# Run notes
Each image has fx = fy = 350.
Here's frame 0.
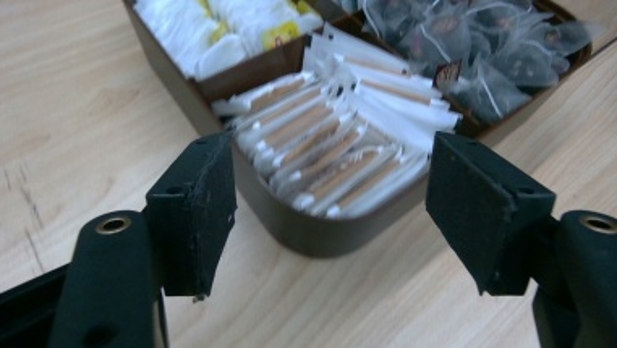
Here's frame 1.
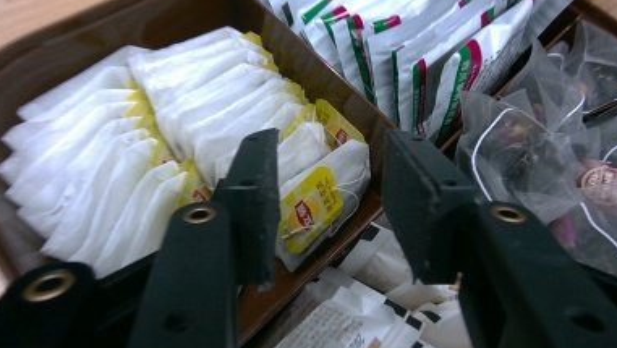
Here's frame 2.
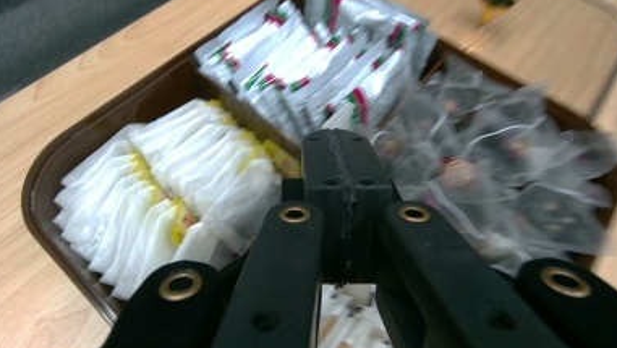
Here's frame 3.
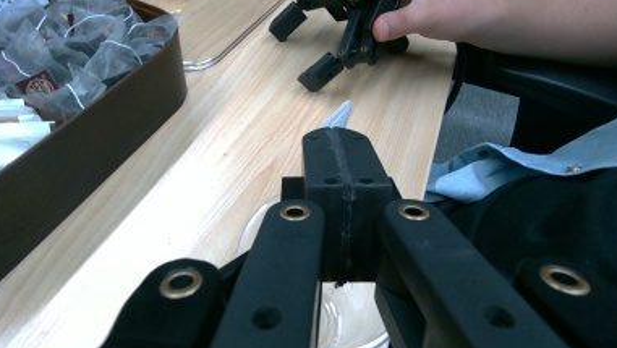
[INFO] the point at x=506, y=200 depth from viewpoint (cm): 28.1
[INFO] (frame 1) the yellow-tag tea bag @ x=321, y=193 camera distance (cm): 14.2
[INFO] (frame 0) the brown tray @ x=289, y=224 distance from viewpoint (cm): 17.7
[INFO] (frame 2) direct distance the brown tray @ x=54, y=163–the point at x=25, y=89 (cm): 14.3
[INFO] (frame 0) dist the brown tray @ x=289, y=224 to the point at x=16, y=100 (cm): 23.3
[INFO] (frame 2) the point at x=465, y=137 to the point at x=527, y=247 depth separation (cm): 3.5
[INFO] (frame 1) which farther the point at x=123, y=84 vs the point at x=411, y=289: point at x=123, y=84
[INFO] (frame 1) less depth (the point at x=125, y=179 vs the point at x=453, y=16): point at x=125, y=179
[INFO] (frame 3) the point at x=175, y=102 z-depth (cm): 29.7
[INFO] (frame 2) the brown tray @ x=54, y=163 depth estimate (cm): 19.0
